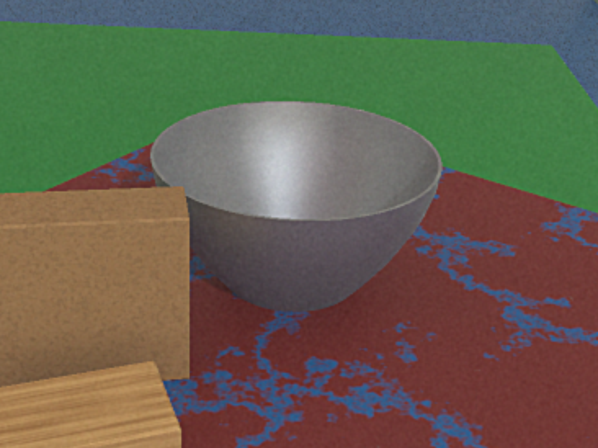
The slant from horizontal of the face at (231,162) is 63°.
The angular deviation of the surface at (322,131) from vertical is 18°.
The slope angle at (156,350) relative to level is 90°.
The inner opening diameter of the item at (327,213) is 11.2 cm.
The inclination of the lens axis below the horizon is 28°.
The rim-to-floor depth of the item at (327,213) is 4.9 cm.
